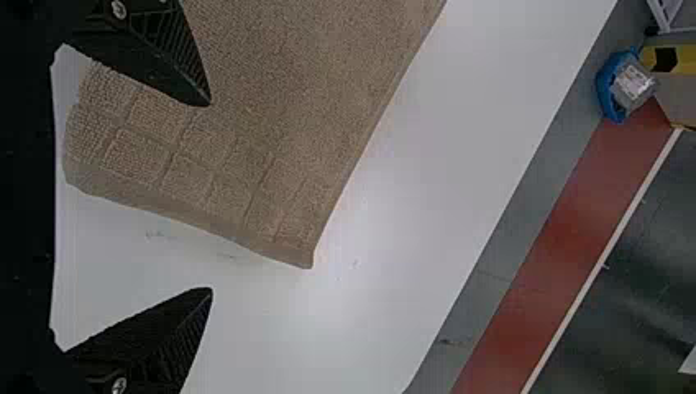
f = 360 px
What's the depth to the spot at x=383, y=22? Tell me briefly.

The depth is 25.6 cm.

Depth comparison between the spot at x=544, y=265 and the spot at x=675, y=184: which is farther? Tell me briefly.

The spot at x=675, y=184 is more distant.

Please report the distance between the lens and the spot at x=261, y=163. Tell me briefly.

Close to 25.0 cm.

